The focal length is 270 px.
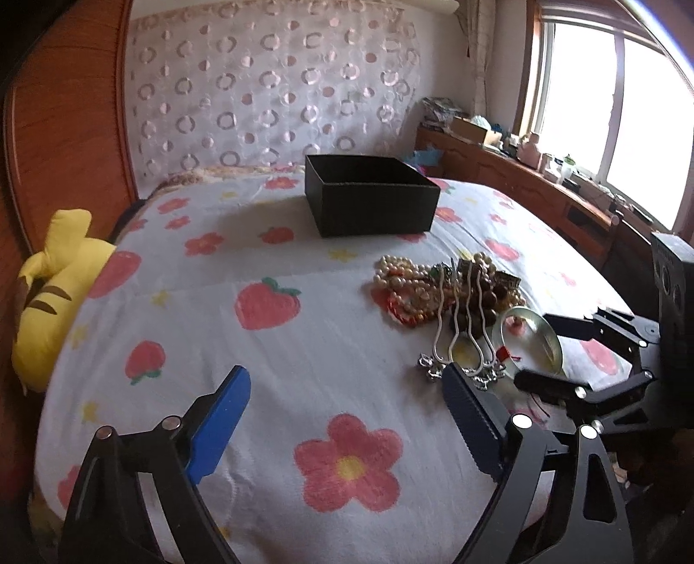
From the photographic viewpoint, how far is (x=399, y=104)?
5.810 ft

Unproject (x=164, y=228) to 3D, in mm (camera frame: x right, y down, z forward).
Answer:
(-224, -82, 266)

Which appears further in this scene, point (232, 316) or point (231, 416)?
point (232, 316)

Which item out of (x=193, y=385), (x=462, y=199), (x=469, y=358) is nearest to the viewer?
(x=193, y=385)

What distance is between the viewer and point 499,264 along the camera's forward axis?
0.857 feet

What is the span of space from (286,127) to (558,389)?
217.1cm

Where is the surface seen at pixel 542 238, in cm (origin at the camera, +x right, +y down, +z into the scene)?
(31.7, -9.1, 34.0)

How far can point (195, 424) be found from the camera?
0.067 m

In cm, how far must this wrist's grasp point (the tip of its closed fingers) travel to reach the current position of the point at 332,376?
2.5

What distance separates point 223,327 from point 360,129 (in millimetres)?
2190

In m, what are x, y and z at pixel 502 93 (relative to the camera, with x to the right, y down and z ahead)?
(1.242, -1.606, 1.395)

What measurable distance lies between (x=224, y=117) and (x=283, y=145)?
0.535m

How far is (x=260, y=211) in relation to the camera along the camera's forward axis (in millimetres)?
302

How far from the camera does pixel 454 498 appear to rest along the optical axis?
0.098 metres

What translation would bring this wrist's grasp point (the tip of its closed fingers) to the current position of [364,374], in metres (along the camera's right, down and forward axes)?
(0.011, 0.012, 0.023)

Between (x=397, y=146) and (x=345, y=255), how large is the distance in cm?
223.0

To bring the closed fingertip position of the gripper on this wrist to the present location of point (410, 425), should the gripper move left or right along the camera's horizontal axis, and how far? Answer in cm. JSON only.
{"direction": "right", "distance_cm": 3.5}

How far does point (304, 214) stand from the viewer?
0.982 ft

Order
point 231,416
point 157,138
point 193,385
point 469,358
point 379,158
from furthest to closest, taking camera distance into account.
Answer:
point 157,138 > point 379,158 > point 469,358 > point 193,385 > point 231,416

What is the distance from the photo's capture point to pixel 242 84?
1371mm

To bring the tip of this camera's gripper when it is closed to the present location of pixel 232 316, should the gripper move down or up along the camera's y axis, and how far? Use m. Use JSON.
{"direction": "up", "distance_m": 0.019}

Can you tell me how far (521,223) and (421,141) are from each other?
2033 mm

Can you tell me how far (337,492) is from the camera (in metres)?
0.101

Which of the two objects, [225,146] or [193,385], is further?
[225,146]

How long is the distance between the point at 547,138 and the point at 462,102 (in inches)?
32.92

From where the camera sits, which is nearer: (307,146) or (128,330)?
(128,330)

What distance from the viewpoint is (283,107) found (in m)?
1.603
